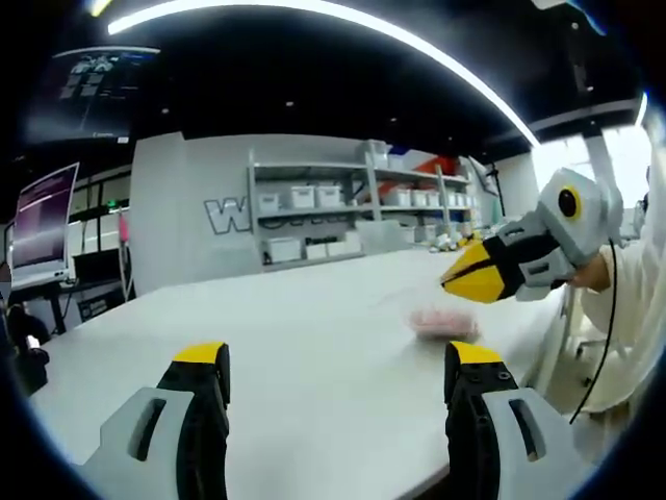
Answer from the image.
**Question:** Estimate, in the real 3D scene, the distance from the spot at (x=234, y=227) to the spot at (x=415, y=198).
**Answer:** 2.45 m.

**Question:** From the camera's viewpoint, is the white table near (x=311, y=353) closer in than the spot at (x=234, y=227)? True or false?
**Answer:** True.

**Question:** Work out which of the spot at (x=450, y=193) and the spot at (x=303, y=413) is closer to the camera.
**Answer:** The spot at (x=303, y=413).

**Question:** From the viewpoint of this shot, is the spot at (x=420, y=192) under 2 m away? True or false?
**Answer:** False.

